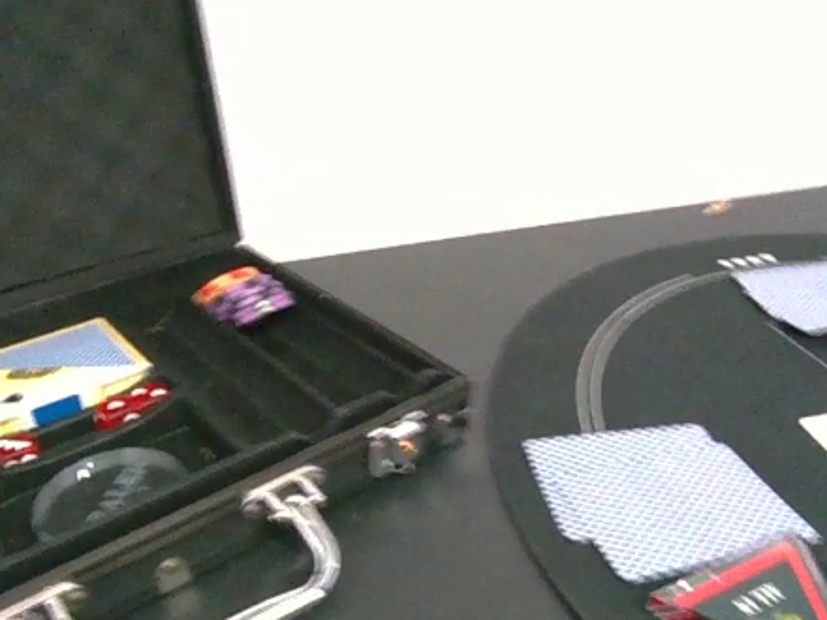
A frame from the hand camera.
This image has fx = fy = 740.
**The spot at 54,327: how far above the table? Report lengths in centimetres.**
About 2.6 cm

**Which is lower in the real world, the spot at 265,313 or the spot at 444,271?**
The spot at 444,271

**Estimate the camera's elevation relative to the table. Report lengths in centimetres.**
About 20.8 cm

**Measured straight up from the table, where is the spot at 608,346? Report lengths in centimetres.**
About 0.0 cm

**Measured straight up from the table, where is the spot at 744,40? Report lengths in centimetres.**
About 11.8 cm

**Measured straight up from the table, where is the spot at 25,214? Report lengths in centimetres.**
About 7.9 cm

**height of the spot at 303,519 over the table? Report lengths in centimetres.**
About 2.1 cm

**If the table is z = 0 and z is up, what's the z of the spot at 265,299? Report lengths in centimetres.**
About 3.4 cm

